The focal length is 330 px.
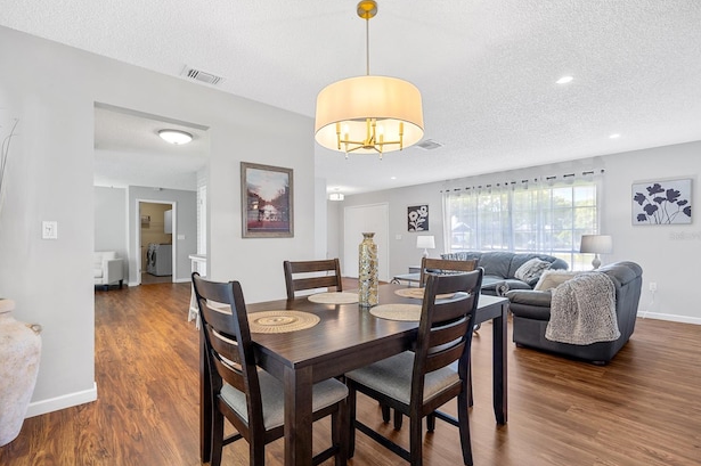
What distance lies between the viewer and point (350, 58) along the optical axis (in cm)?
221

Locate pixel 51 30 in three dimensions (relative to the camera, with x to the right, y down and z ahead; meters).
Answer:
(-1.76, -1.19, 1.93)

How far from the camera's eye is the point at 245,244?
2887mm

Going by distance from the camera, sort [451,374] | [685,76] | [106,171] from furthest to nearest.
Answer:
[106,171] > [685,76] > [451,374]

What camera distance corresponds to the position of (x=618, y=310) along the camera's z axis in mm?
2862

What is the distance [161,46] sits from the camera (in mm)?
2069

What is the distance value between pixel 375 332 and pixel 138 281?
25.5ft

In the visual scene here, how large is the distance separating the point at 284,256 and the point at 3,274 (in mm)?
1869

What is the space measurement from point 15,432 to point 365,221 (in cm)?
738

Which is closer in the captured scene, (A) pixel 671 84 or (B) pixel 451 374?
(B) pixel 451 374

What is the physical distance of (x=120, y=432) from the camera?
1.82m

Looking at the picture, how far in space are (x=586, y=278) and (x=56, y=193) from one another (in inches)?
158

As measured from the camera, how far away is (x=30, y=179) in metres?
1.97

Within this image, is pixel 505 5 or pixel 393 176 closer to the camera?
pixel 505 5

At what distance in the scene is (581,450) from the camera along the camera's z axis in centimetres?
170

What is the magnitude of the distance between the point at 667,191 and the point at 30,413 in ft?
21.9

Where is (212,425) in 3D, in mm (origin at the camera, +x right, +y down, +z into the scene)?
(-615, 858, 1451)

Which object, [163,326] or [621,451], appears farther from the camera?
[163,326]

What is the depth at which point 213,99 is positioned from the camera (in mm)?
2691

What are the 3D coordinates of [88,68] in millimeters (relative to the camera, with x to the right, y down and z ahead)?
(-1731, -1082, 2157)

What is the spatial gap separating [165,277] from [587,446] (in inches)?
356

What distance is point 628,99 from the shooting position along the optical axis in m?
2.88

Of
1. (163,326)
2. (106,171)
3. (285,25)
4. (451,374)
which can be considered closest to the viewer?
(451,374)
